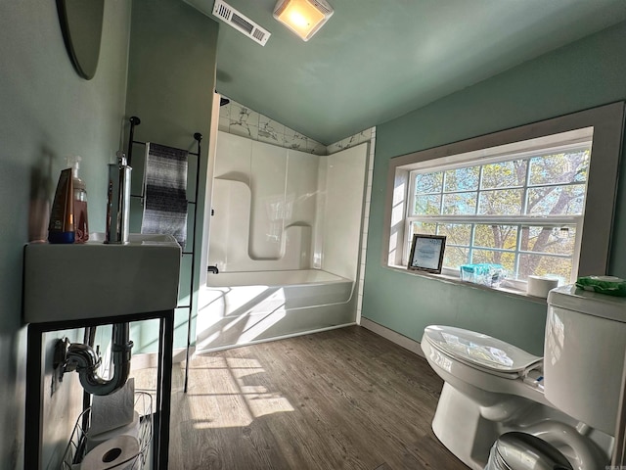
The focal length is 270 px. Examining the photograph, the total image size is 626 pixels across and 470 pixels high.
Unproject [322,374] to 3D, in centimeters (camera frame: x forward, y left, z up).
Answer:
(201, -7, -104)

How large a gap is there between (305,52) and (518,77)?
1.50 metres

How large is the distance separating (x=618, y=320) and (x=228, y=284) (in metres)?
2.99

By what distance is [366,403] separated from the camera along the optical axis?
1.70 metres

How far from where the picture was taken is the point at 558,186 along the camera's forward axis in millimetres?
1737

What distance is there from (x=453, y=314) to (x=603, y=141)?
139 centimetres

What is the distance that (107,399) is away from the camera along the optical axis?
99 centimetres

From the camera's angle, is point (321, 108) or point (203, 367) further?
point (321, 108)

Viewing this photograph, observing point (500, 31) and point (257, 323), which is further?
point (257, 323)

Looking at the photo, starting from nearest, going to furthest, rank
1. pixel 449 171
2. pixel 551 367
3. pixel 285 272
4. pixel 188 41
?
pixel 551 367
pixel 188 41
pixel 449 171
pixel 285 272

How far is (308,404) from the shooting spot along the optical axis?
1.66m

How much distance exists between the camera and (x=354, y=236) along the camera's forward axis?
3.13 metres

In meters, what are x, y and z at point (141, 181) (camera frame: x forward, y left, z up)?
(1.94, 1.24, 0.38)

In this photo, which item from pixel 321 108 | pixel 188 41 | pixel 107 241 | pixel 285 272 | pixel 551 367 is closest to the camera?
pixel 107 241

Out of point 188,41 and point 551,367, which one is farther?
point 188,41

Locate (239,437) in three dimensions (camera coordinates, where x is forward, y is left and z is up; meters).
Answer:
(1.39, 0.38, -1.04)

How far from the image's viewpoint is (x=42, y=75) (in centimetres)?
64

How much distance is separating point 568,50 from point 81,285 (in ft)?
8.15

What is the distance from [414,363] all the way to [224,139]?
9.60 feet

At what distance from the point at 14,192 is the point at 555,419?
2.04m

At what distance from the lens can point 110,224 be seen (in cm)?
75

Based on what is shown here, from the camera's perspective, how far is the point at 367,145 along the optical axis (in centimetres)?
297

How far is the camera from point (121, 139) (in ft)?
5.97
